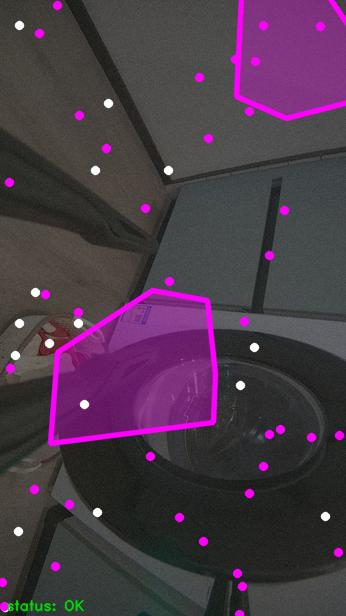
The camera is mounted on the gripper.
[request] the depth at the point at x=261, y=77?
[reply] about 660 millimeters
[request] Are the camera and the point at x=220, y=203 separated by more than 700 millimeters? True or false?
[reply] true
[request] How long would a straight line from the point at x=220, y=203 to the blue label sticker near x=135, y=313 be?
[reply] about 520 millimeters
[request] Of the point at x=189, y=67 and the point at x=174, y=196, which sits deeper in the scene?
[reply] the point at x=174, y=196
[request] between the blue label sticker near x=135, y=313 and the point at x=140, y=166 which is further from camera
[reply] the point at x=140, y=166
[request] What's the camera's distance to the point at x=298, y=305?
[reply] about 585 millimeters
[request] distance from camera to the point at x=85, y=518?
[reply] about 561 millimeters
